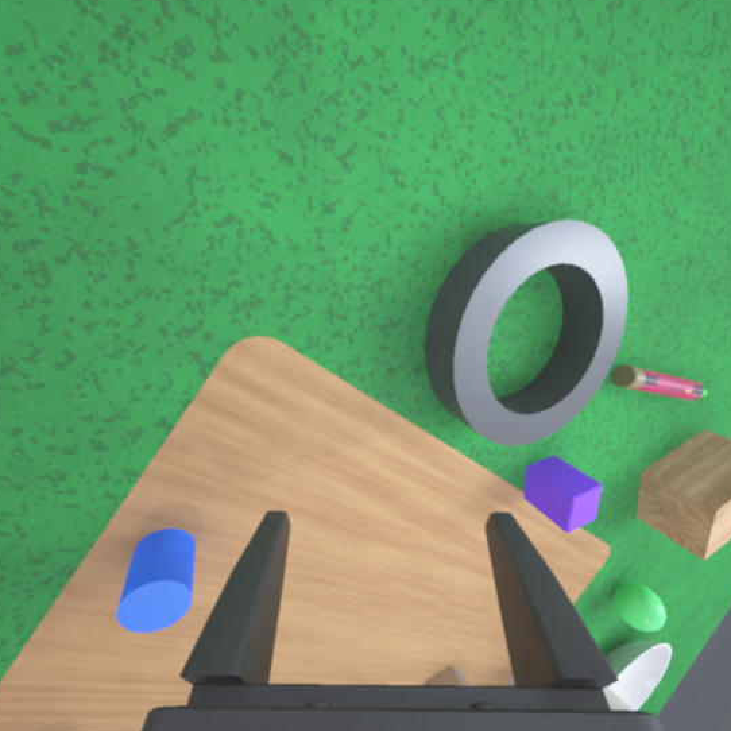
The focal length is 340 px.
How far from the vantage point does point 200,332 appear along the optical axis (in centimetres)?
12.8

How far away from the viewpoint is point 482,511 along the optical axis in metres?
0.225

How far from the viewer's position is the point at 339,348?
0.498 ft

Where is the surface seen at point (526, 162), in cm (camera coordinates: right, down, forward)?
(7.5, -9.5, 15.9)

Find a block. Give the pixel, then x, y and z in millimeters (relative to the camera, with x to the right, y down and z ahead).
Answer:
(561,492), at (119, 77, 204)

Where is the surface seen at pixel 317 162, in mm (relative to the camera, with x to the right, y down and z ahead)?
(-17, -75, 126)

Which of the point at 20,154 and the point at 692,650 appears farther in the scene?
the point at 692,650

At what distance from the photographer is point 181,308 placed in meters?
0.124

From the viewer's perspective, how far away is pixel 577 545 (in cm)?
29.0

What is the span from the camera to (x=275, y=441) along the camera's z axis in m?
0.153

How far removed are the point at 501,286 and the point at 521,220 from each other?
0.158 ft

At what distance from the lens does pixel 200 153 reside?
112mm

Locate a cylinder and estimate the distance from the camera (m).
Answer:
(158,581), 0.123 m

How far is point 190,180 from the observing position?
114mm

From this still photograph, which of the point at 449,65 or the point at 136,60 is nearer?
the point at 136,60

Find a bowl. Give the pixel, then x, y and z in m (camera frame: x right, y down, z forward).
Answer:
(639,672), at (0.349, 0.390, 0.428)

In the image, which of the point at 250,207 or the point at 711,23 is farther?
the point at 711,23

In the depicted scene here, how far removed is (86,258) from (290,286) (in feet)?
0.212

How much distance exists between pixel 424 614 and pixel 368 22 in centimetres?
31.6

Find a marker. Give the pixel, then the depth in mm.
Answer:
[657, 383], 232 mm

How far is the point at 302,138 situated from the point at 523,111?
4.01 inches

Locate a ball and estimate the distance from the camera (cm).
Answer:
[639, 607], 32.0 cm
